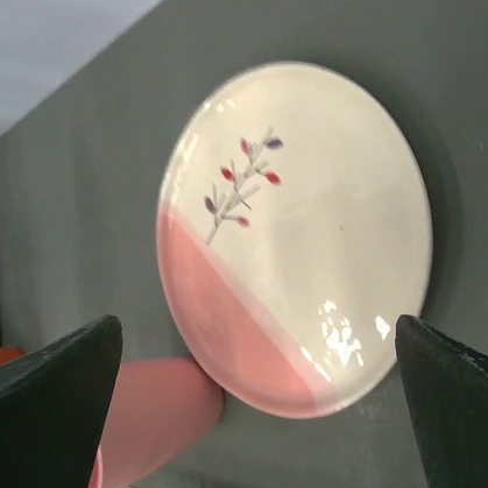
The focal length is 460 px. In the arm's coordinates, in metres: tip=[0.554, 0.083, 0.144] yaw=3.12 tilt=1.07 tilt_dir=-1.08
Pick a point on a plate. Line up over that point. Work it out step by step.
Plate: pixel (305, 212)
Going straight down, the gripper lands at: (398, 303)
Error right in the picture ≈ -0.058 m
Error up in the picture ≈ 0.049 m
Picture right, in the arm's axes = (cos(yaw), sin(yaw)) = (cos(3.12), sin(3.12)) = (-1.000, 0.022)
Picture up, in the arm's axes = (-sin(yaw), cos(yaw)) = (-0.022, -1.000)
Move = error right × picture right + error up × picture up = -0.058 × (-1.000, 0.022) + 0.049 × (-0.022, -1.000) = (0.057, -0.050) m
New position = tip + move = (0.554, 0.083) + (0.057, -0.050) = (0.611, 0.033) m
Distance to move = √(0.057² + (-0.050)²) = 0.076 m
Lined up to begin with (within 0.02 m)? 0.076 ≥ 0.02, so no
